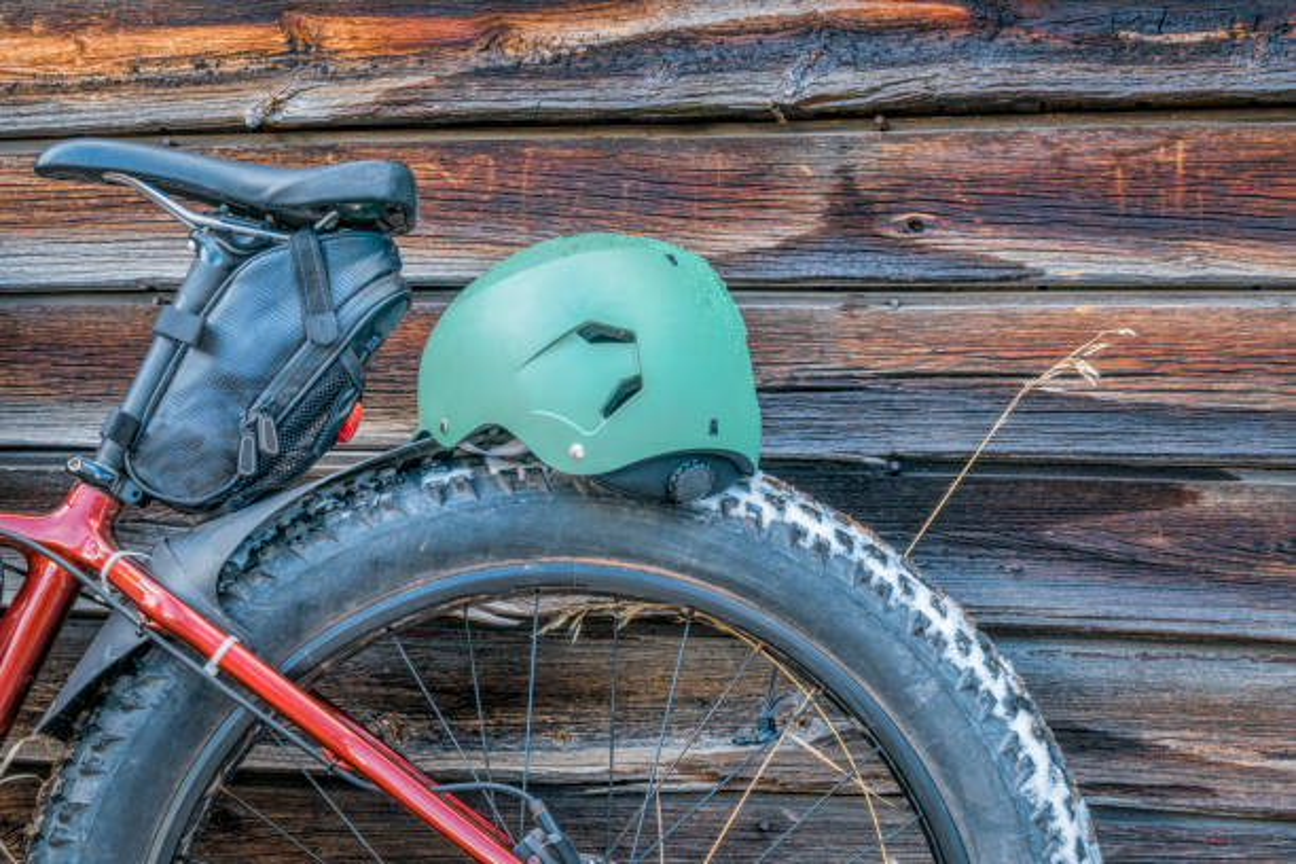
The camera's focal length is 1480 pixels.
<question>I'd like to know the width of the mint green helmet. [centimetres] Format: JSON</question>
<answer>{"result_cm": 23.2}</answer>
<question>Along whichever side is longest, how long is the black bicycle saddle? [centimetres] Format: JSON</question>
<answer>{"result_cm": 27.1}</answer>
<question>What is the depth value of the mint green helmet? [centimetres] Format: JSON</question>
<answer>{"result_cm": 103.5}</answer>
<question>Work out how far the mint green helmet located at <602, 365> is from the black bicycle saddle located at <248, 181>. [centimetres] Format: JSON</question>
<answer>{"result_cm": 29.0}</answer>
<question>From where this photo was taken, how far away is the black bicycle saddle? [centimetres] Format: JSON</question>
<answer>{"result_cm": 106.7}</answer>
